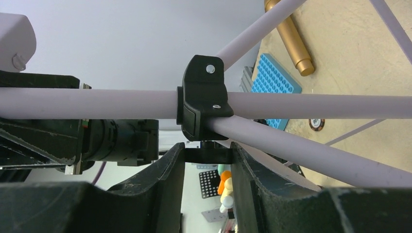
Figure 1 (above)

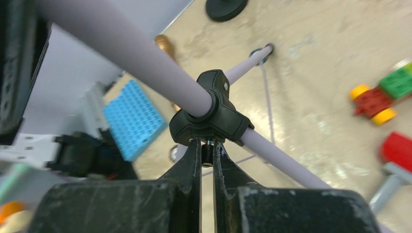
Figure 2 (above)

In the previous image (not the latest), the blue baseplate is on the right.
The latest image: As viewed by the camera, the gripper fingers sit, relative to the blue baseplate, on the right.
